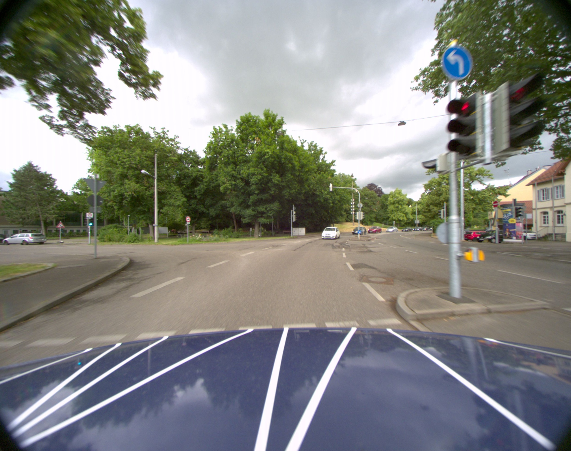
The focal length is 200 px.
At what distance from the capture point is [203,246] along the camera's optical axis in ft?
63.8

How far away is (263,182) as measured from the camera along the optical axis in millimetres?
23624

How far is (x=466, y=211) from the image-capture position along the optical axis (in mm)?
25292

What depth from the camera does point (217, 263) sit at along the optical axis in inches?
367

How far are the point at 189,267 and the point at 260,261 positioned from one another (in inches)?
120

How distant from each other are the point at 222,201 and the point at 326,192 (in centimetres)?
1741

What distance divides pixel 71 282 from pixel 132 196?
80.5 feet

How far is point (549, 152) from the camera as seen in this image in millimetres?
13553

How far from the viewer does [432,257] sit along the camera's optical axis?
11.2m

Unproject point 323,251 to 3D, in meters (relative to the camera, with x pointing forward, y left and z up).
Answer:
(14.02, -2.55, -1.68)

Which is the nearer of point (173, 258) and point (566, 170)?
point (173, 258)

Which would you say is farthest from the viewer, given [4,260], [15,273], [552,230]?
[552,230]

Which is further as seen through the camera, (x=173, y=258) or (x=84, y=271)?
(x=173, y=258)

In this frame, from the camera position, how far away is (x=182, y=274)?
23.7ft

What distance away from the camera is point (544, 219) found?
29.3 metres

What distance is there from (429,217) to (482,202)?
298 inches

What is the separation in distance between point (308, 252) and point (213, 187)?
24.2 meters

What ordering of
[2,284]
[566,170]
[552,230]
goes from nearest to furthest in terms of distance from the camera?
[2,284], [566,170], [552,230]

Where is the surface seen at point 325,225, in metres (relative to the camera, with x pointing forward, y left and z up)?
(45.95, -8.93, 0.45)

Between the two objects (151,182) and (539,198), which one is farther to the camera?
(539,198)

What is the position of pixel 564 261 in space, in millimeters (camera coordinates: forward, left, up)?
(10125, -14024, -1686)

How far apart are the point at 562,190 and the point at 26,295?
1919 inches

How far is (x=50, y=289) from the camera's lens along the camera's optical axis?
5267 mm
